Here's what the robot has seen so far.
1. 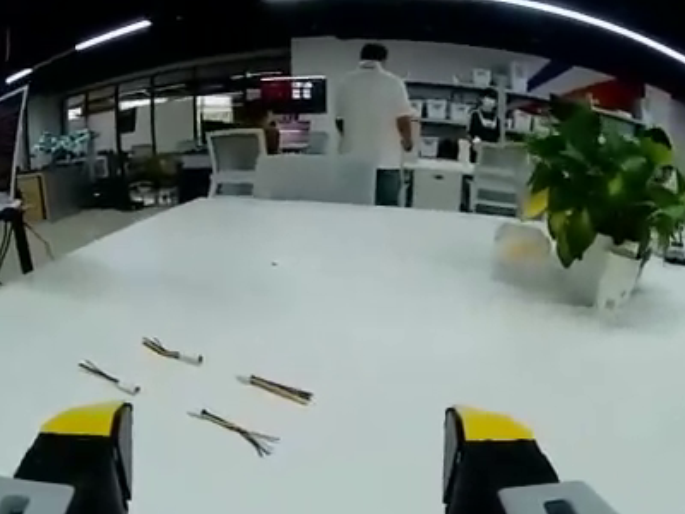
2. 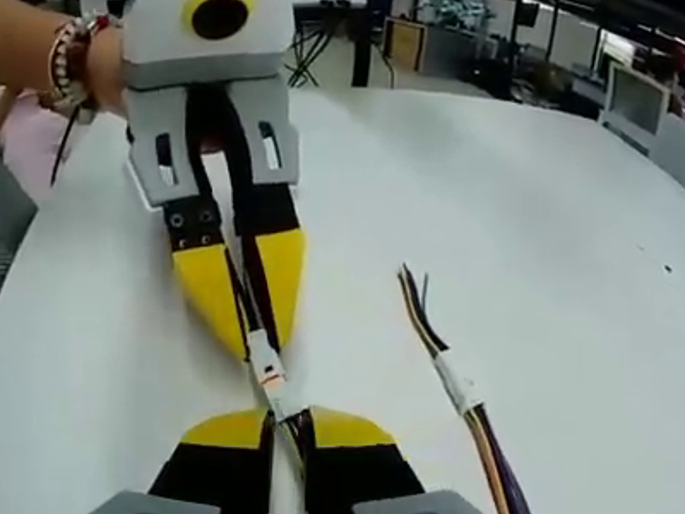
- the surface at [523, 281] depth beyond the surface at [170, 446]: 0.4 ft
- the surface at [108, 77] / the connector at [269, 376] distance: 0.6 ft
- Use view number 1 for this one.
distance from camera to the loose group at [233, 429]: 0.9 ft
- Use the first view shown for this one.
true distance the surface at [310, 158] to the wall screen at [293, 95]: 7.7 ft
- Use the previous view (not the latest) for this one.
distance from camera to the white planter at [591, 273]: 1.6 ft
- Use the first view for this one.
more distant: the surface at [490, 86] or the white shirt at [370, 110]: The surface at [490, 86]
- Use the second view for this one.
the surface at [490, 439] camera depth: 0.5 ft
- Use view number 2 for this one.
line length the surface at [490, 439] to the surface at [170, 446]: 0.5 ft
